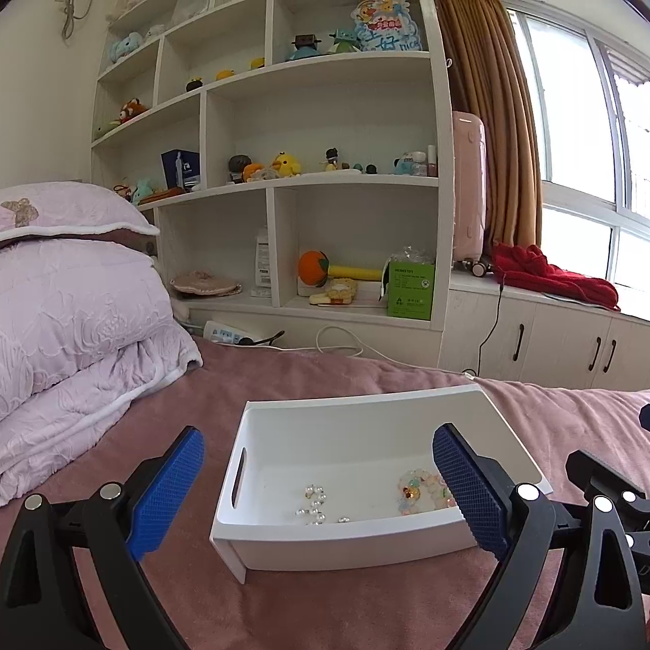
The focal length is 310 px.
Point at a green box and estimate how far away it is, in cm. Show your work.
Location: (411, 283)
Edge pixels: (387, 289), (433, 292)
Apparent span = √((433 − 387)² + (292 − 289)²) = 46 px
Real span ≈ 9.6 cm
Distance = focal length × real span / apparent span = 310 × 9.6 / 46 = 64.7 cm
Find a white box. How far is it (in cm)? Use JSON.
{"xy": [353, 448], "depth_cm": 36.9}
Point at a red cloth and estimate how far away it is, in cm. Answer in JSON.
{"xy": [522, 267], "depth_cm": 90.5}
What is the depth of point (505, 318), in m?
0.855
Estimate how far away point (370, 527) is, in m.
0.195
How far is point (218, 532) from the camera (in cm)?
19.5
